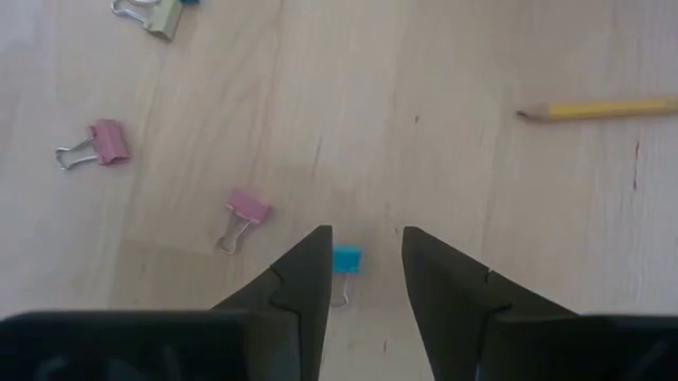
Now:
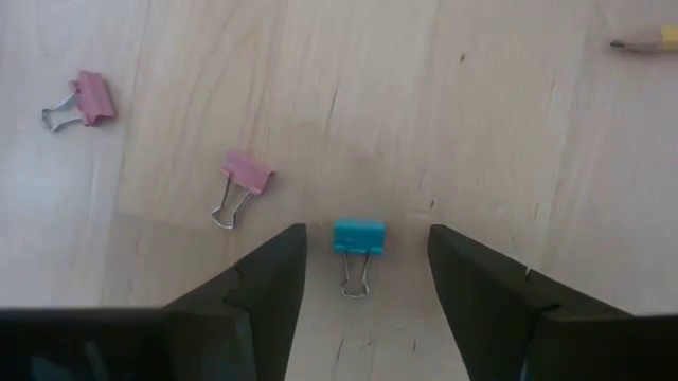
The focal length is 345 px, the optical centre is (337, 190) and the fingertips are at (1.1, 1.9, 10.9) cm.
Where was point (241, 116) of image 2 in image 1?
[241, 160]
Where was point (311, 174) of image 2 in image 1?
[301, 207]
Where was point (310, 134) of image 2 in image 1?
[300, 175]
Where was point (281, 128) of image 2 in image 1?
[275, 170]
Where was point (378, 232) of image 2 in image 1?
[354, 254]
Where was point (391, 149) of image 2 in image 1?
[364, 188]
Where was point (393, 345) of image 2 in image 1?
[367, 347]
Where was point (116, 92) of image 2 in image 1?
[129, 137]
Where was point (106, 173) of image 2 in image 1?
[117, 205]
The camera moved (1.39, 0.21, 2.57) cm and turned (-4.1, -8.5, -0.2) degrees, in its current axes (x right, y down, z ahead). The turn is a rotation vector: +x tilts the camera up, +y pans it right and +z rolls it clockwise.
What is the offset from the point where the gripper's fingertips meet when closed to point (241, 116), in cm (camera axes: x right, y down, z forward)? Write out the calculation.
Same point in image 1: (241, 160)
Lens distortion: small
Without the rotation = (241, 160) rotated by (4.1, 8.5, 0.2) degrees = (294, 136)
Shift in x = 294 - 241 = 53 px
Pixels from centre = 294 - 337 = -43 px
Depth = (focal length * move right - pixels from centre * move ahead) / shift = (345 * 1.39 - (-43) * 2.57) / 53 = (479.55 - (-110.51)) / 53 = 590.06 / 53 = 11.1 cm
Right of the camera = (x - centre x) * depth / focal length = (241 - 337) * 11.1 / 345 = -3.1 cm
Down from the camera = (y - centre y) * depth / focal length = (116 - 190) * 11.1 / 345 = -2.4 cm
From the fingertips = (right, down, depth) - fingertips = (-3.1, -2.4, 11.1) - (1.1, 1.9, 10.9) = (-4.2, -4.3, 0.2) cm
If I closed now, would that point be between the fingertips? no
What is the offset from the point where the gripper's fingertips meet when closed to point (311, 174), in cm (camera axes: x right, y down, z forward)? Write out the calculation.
Same point in image 1: (301, 207)
Lens distortion: small
Without the rotation = (301, 207) rotated by (4.1, 8.5, 0.2) degrees = (352, 182)
Shift in x = 352 - 311 = 41 px
Pixels from centre = 352 - 337 = 15 px
Depth = (focal length * move right - pixels from centre * move ahead) / shift = (345 * 1.39 - 15 * 2.57) / 41 = (479.55 - 38.55) / 41 = 441 / 41 = 10.8 cm
Right of the camera = (x - centre x) * depth / focal length = (311 - 337) * 10.8 / 345 = -0.8 cm
Down from the camera = (y - centre y) * depth / focal length = (174 - 190) * 10.8 / 345 = -0.5 cm
From the fingertips = (right, down, depth) - fingertips = (-0.8, -0.5, 10.8) - (1.1, 1.9, 10.9) = (-1.9, -2.4, -0.1) cm
If I closed now, would that point be between the fingertips? no
